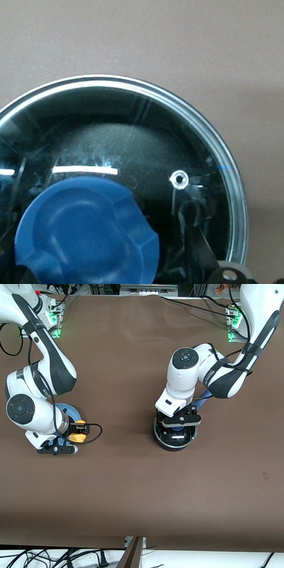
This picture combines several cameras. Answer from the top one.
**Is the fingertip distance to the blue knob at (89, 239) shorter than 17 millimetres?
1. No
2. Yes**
1

